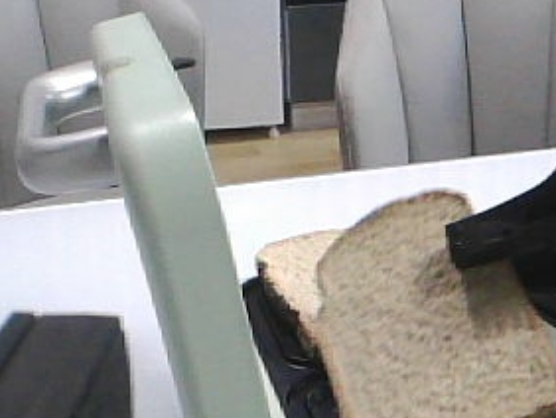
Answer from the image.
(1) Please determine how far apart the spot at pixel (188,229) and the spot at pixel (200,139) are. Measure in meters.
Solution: Straight line: 0.031 meters.
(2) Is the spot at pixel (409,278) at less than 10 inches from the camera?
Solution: No
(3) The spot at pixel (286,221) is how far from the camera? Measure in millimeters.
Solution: I'd say 859 millimeters.
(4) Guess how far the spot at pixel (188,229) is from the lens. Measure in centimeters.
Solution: About 33.3 centimeters from the camera.
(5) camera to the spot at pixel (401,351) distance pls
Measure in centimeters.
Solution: It's 45.0 centimeters away.
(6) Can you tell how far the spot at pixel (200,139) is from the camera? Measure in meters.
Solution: The spot at pixel (200,139) sits about 0.333 meters away.
